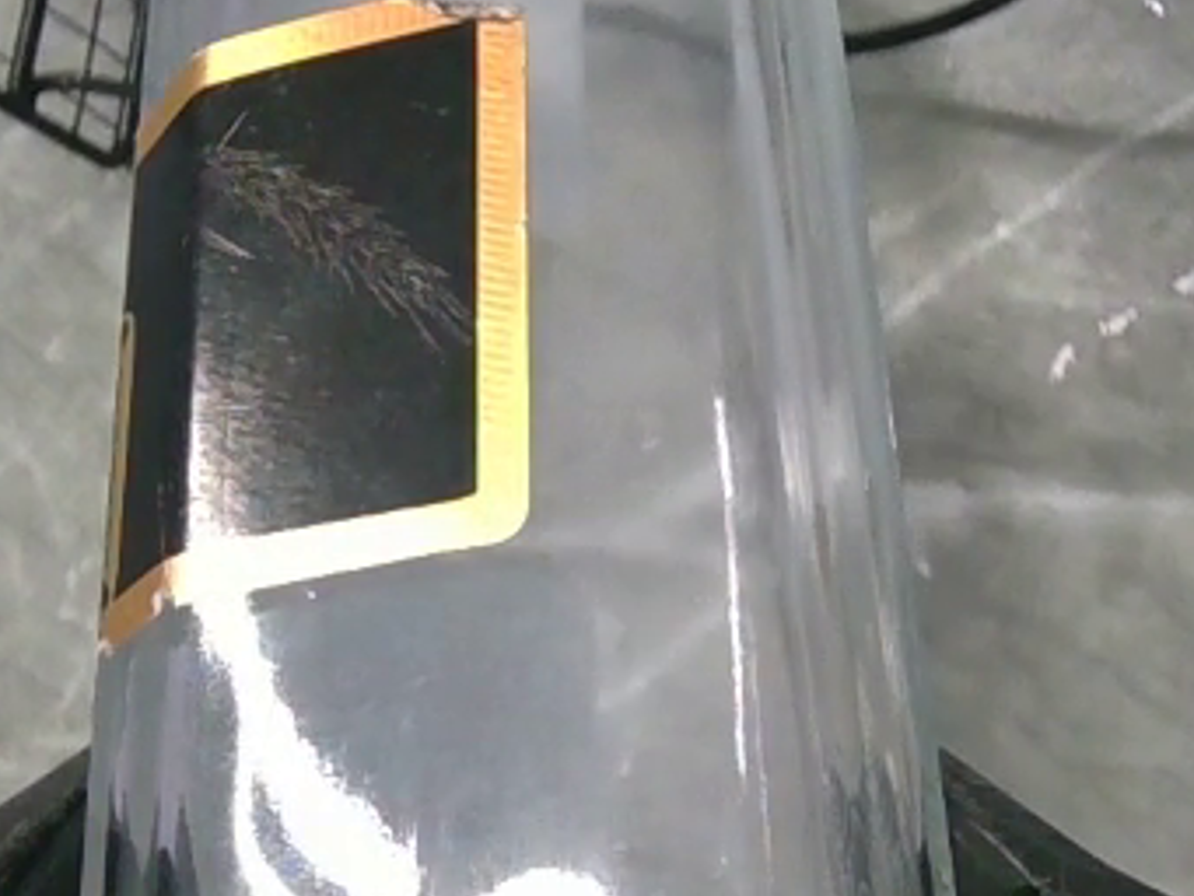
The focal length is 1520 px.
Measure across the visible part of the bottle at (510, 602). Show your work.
True size ≈ 6.2 cm
Endpoints: (106, 602), (905, 602)
Apparent size = 905 - 106 = 799 px
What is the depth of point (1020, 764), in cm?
21.0
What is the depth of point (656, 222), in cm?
12.3
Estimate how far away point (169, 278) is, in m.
0.124
